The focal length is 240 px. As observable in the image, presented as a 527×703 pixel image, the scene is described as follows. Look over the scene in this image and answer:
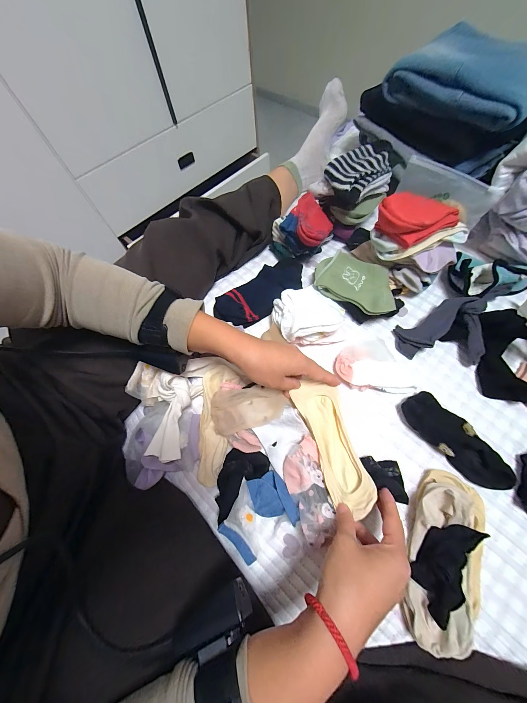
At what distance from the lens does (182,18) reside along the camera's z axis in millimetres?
718

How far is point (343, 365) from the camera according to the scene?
381 mm

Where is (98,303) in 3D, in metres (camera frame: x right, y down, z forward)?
(-0.182, -0.053, 0.269)

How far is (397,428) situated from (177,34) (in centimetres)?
129.2

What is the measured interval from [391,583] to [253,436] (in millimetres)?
206

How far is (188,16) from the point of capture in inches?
27.70

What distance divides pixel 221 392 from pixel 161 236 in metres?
0.287

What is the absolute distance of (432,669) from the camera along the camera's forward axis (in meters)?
0.267

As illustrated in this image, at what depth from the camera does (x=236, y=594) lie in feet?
0.776

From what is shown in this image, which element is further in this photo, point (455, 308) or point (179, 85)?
point (179, 85)

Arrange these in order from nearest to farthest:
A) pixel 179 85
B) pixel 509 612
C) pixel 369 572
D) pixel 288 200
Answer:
pixel 369 572 < pixel 509 612 < pixel 288 200 < pixel 179 85

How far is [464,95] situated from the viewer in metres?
0.422

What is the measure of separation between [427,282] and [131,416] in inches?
22.15

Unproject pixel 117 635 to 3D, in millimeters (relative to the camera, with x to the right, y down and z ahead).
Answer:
(-141, 275, 237)

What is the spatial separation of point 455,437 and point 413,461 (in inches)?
2.47

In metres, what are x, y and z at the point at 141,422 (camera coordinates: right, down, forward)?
(-0.186, 0.108, 0.372)

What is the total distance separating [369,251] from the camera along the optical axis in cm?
46.1

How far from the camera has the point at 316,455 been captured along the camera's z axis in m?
0.332

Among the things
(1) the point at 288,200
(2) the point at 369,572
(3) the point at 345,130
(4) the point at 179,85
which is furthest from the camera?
(4) the point at 179,85

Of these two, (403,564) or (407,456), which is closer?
(403,564)

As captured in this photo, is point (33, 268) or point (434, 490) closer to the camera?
point (33, 268)

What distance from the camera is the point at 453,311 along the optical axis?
0.397m

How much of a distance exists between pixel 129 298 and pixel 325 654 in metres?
0.356
